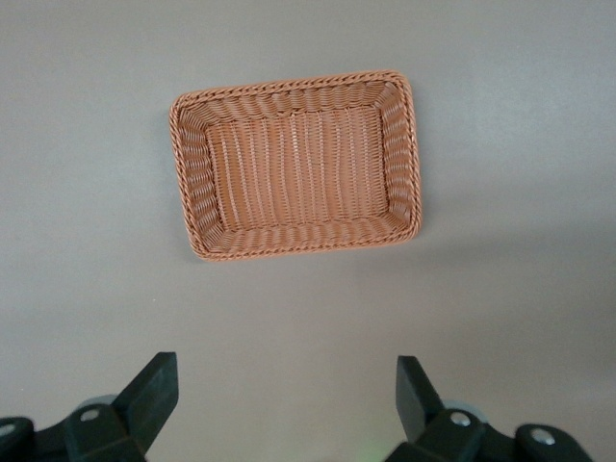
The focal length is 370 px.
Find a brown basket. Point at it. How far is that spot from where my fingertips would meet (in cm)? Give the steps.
Where the fingertips would meet: pixel (287, 376), depth ≈ 16.4 cm
Brown basket: pixel (292, 166), depth ≈ 59.7 cm
Forward = object depth - fingertip depth = 59.7 - 16.4 = 43.3 cm
Right of the fingertips ≈ -2.0 cm
Down from the fingertips ≈ -17.3 cm
Straight-line distance = √(forward² + right² + down²) = √(43.3² + (-2.0)² + (-17.3)²) = 46.7 cm
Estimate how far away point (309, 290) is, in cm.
62.9
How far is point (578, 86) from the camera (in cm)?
57.6
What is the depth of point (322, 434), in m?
0.666
